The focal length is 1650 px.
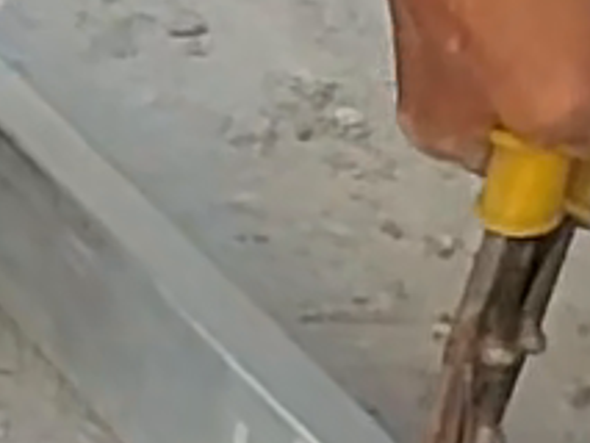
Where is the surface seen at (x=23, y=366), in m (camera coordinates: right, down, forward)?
(-0.114, 0.061, 0.688)

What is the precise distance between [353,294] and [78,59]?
0.253m

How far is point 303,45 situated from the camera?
3.129 feet

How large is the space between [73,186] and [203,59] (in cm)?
30.1

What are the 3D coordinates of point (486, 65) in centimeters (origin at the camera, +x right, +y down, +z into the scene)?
(4.6, -3.8, 40.8)

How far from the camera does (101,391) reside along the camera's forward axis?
0.638 m

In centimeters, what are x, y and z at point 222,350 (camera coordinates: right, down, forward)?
(-2.5, 4.4, 56.3)

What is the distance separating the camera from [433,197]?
2.746 ft

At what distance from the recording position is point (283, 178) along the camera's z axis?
0.845 meters

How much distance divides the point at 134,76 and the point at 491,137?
1.604 feet

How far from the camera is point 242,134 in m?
0.875

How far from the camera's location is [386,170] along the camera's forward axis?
858 mm

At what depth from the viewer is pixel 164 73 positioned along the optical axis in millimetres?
908

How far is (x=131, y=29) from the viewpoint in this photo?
36.75 inches

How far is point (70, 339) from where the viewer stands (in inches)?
25.51
